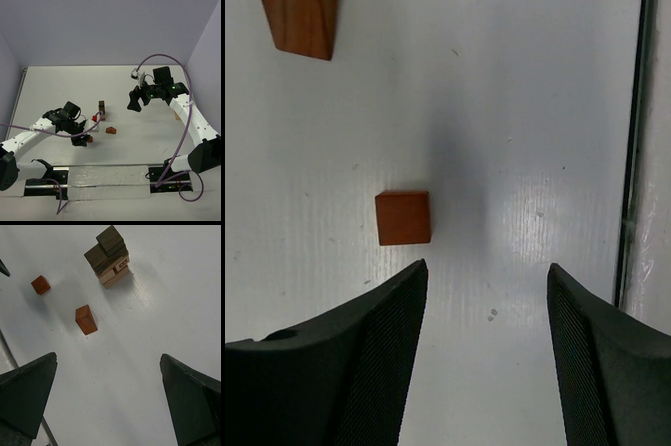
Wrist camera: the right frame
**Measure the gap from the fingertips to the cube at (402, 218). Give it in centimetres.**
8.2 centimetres

